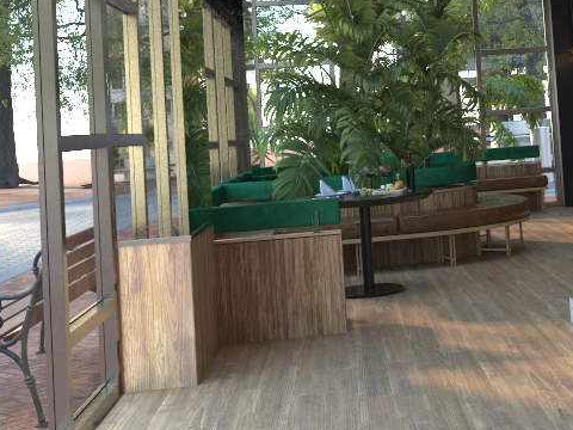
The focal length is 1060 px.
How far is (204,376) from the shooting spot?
6122 mm

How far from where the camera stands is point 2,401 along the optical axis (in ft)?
13.9

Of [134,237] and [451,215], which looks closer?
[134,237]

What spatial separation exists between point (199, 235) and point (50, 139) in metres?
1.59

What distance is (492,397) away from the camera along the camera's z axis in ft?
16.4

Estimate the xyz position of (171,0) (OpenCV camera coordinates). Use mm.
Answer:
(-619, -1143, 5782)

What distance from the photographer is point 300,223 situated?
22.6 feet

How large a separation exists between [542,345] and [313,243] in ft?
5.43

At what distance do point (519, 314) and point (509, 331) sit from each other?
503 mm

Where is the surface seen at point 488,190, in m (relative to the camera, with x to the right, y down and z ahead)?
(2.53, -0.27, 13.33)

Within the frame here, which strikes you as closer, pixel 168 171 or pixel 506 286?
pixel 168 171

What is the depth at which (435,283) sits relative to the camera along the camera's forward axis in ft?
27.8

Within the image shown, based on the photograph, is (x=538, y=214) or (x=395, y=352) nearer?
(x=395, y=352)

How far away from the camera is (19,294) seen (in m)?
4.46

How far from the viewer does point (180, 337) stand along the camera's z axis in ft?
19.4

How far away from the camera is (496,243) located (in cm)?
1066

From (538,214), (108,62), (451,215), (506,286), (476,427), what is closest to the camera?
(476,427)

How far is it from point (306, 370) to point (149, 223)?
3.76ft

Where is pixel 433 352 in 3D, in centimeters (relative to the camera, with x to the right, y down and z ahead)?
(82, 77, 606)

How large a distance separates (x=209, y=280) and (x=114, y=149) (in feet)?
3.71

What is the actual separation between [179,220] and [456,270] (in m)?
3.79

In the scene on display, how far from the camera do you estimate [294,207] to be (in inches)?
271

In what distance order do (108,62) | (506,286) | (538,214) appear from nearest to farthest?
(108,62), (506,286), (538,214)
